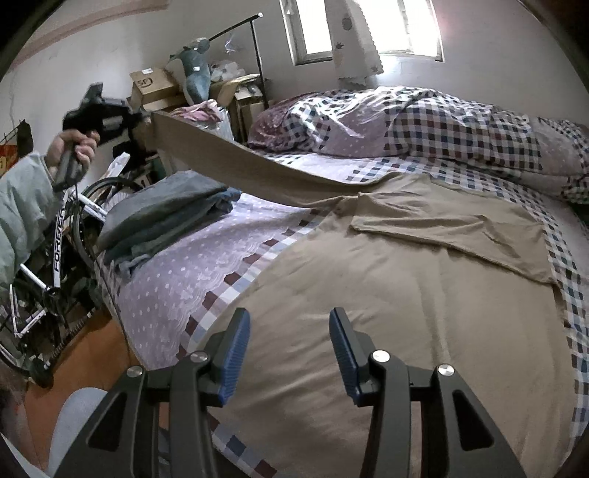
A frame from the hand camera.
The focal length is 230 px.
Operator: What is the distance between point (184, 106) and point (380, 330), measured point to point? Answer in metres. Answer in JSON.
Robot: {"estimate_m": 1.715}
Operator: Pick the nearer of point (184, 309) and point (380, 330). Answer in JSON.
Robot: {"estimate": "point (380, 330)"}
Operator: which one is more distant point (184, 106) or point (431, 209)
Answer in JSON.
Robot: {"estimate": "point (184, 106)"}
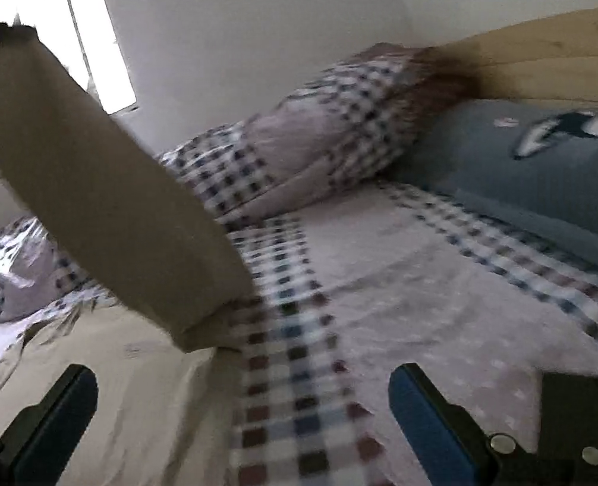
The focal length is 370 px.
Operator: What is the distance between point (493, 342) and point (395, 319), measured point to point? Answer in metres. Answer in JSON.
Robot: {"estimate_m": 0.136}
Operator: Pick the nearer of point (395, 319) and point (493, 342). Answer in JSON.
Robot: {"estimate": "point (493, 342)"}
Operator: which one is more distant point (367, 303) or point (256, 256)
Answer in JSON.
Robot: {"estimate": "point (256, 256)"}
